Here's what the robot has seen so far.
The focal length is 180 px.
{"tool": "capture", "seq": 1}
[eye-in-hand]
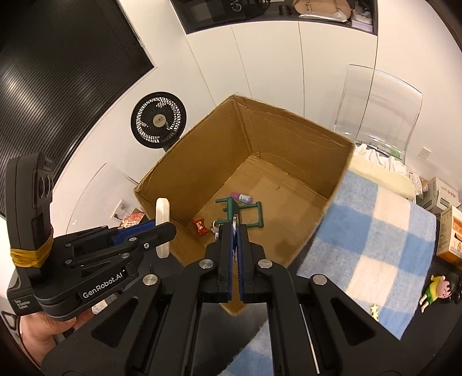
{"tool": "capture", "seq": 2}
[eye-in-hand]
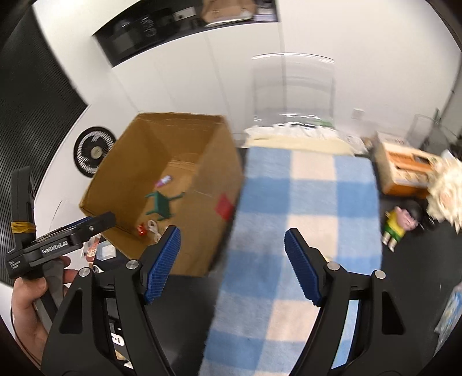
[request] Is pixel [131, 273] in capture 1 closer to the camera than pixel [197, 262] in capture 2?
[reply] yes
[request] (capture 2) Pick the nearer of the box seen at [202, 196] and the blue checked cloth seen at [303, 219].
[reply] the box
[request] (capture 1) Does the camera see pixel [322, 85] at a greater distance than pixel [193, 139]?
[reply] yes
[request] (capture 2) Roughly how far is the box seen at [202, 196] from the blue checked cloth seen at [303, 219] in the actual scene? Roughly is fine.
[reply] 10in
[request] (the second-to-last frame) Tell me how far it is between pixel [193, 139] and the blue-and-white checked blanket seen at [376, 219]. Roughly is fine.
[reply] 19in
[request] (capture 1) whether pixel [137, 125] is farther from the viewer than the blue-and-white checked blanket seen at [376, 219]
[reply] yes
